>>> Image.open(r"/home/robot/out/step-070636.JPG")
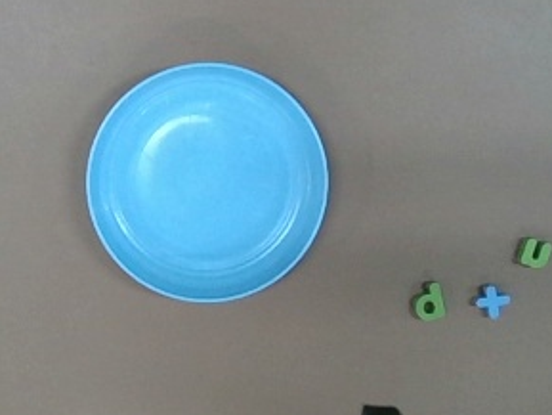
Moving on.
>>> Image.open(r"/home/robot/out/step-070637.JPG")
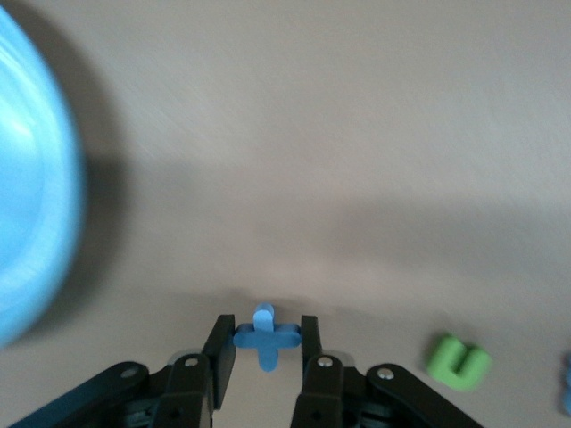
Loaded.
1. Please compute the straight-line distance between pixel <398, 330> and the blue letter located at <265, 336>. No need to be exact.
72mm
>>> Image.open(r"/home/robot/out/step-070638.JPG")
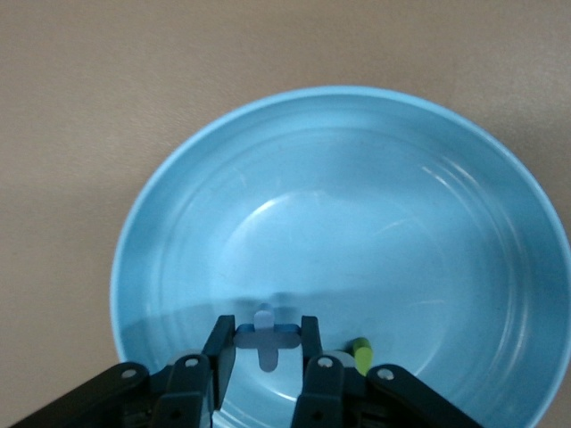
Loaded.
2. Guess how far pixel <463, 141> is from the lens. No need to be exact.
135mm
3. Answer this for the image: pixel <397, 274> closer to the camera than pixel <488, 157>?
no
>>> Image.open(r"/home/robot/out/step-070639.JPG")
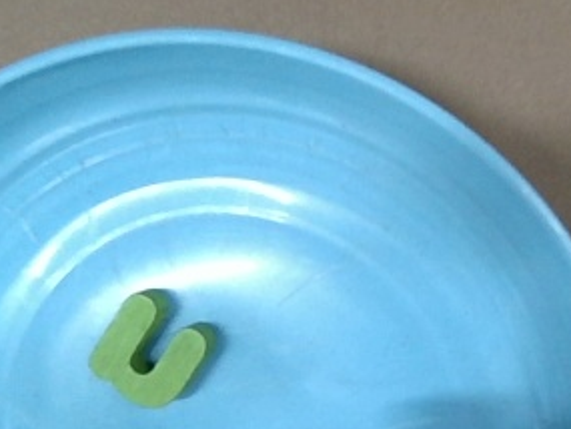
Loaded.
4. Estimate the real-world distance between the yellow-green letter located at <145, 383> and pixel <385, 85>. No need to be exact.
90mm
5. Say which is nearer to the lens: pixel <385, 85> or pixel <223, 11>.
pixel <385, 85>
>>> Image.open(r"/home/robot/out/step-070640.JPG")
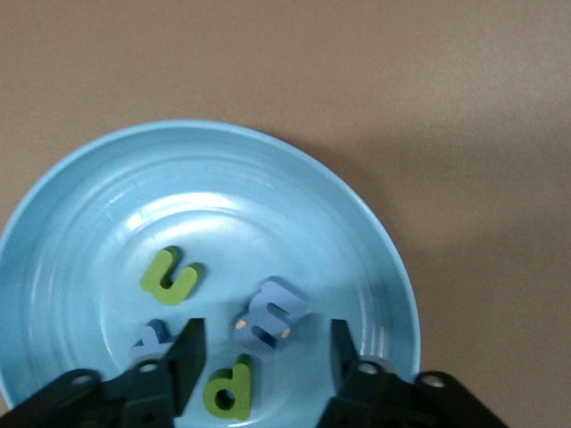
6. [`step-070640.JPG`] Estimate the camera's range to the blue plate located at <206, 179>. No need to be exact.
163mm
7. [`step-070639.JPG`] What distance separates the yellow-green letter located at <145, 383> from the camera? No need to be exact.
189mm
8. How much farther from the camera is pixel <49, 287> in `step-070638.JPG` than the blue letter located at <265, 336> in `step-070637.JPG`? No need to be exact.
30mm
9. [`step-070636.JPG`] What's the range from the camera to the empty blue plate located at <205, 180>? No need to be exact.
627mm
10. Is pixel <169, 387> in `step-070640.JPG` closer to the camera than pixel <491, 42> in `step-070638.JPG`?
yes
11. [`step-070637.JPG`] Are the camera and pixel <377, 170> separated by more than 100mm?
yes
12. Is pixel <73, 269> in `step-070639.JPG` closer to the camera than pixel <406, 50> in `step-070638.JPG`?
no
